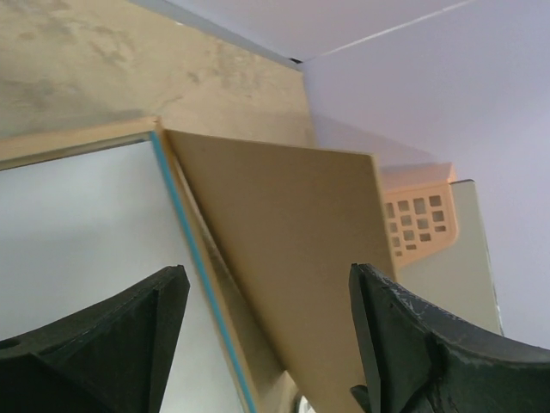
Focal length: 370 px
Give the depth of the spot at pixel (x=66, y=95) relative to the camera. Report lengths in m. Reply in plain English. Somewhere near 0.32 m.
Find the distance between the spot at pixel (x=364, y=87) and the camera. Report lengths in m. Reply in plain English. I'd estimate 0.83 m.
checking depth order, the spot at pixel (x=100, y=107) or the spot at pixel (x=119, y=315) nearer the camera? Reply in plain English. Closer: the spot at pixel (x=119, y=315)
depth check: the spot at pixel (x=467, y=319) beyond the spot at pixel (x=295, y=286)? yes
If I drew a straight line from the spot at pixel (x=66, y=95) to the spot at pixel (x=100, y=107), how long would it be, in m? Reply in plain English. approx 0.03 m
Estimate how far from the lens the spot at pixel (x=260, y=335) is. Report lengths in m. Reply in plain English. The spot at pixel (x=260, y=335) sits about 0.52 m away.
